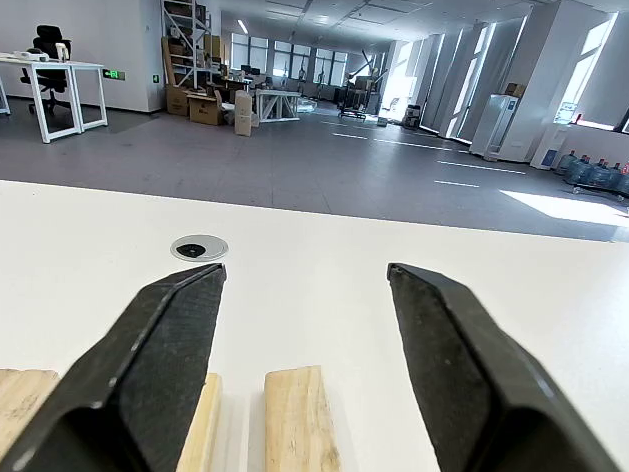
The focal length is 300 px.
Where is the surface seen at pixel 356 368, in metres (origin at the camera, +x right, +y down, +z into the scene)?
(0.031, 0.097, 0.217)

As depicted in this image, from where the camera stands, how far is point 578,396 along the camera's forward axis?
0.225 metres

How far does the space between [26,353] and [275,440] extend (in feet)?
0.572

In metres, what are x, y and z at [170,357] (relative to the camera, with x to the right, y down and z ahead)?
(-0.031, 0.027, 0.065)

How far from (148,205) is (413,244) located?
0.362m

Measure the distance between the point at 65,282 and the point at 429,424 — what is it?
0.298 metres

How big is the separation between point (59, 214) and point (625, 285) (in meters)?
0.720

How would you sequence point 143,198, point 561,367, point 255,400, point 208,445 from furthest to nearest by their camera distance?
point 143,198, point 561,367, point 255,400, point 208,445

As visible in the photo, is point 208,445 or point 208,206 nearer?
point 208,445

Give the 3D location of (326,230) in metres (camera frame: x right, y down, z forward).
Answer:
(0.016, -0.007, 0.420)

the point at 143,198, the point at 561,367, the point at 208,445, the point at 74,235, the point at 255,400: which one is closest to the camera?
the point at 208,445

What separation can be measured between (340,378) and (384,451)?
0.167 feet

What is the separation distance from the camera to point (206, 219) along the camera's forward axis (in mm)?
395

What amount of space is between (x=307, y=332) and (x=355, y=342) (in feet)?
0.129

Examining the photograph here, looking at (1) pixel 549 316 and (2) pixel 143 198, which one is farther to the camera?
(2) pixel 143 198

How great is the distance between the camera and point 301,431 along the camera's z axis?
14.4cm

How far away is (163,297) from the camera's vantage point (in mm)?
68

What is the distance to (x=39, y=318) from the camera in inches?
8.40

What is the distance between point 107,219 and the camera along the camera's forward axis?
0.355m

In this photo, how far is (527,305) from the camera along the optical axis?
1.071 ft

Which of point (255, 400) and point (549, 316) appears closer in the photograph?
point (255, 400)

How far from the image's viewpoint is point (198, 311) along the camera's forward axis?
0.264 ft

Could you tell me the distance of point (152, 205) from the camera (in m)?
0.406
